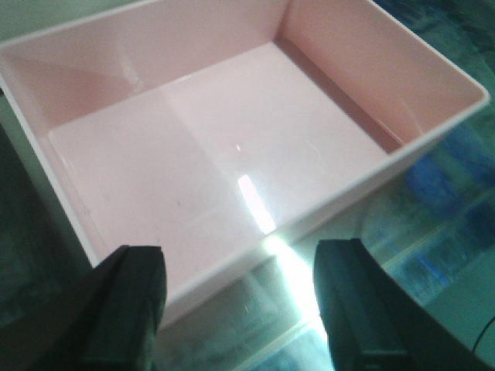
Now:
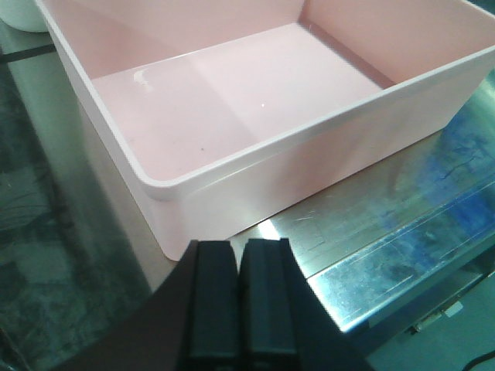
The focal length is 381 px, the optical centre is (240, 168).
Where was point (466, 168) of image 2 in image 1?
[429, 210]
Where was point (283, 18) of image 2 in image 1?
[258, 38]
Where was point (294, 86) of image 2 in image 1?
[268, 123]
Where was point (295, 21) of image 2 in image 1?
[271, 40]
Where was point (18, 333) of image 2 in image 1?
out of view
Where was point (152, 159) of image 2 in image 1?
[130, 218]
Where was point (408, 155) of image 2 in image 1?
[376, 198]
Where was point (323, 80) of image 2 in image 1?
[297, 115]
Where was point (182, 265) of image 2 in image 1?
on the gripper
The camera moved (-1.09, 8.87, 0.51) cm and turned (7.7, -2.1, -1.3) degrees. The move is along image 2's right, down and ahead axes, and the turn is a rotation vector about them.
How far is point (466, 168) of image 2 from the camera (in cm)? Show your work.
Same point in image 1: (429, 210)
Lens distortion: small
Without the rotation = (429, 210) rotated by (-7.7, 2.1, 1.3) degrees = (450, 269)
Disparity in y = 269 − 168 = 101 px
Pixels from centre = 269 − 168 = 101 px
Depth = (focal length × move down − pixels from centre × move ahead) ÷ disparity = (381 × 8.87 − 101 × 0.51) ÷ 101 = (3379.47 − 51.51) ÷ 101 = 3327.96 ÷ 101 = 33.0 cm
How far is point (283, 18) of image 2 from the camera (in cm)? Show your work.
Same point in image 1: (258, 38)
Lens distortion: small
Without the rotation = (258, 38) rotated by (-7.7, 2.1, 1.3) degrees = (273, 93)
Disparity in y = 93 − 18 = 75 px
Pixels from centre = 93 − 168 = -75 px
Depth = (focal length × move down − pixels from centre × move ahead) ÷ disparity = (381 × 8.87 − (-75) × 0.51) ÷ 75 = (3379.47 − (-38.25)) ÷ 75 = 3417.72 ÷ 75 = 45.6 cm
